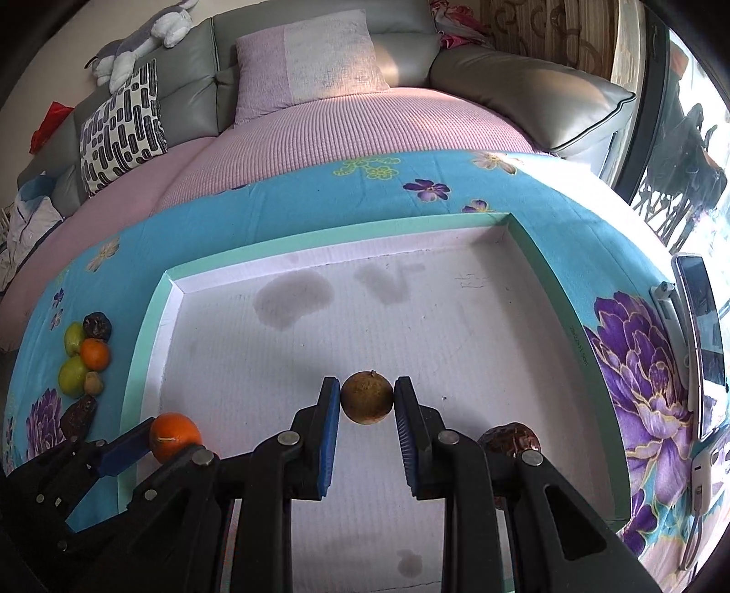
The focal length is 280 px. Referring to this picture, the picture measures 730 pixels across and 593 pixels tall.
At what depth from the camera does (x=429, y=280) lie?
0.636ft

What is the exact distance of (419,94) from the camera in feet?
1.64

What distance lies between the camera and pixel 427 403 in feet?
0.48

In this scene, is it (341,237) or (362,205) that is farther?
(362,205)

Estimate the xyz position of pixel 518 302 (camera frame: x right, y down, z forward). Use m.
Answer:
(0.108, -0.008, 0.175)

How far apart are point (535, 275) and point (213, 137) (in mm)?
1004

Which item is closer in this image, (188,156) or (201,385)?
(201,385)

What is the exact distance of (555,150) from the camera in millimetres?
342

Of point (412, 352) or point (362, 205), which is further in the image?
point (362, 205)

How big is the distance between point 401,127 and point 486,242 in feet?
0.99

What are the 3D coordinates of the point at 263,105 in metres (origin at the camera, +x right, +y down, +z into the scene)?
(-0.248, -0.520, 0.521)

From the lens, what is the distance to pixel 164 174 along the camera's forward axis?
50.1 centimetres

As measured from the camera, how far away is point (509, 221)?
0.19 metres

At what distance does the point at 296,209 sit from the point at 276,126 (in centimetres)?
34.1

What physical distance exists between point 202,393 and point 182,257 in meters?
0.17

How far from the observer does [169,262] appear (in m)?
0.25

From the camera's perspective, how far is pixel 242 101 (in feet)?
1.69

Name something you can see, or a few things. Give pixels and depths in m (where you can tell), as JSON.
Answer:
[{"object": "wrinkled date", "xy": [508, 439], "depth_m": 0.105}, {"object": "round brown longan", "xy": [367, 398], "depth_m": 0.116}, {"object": "grey sofa", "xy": [524, 92]}]
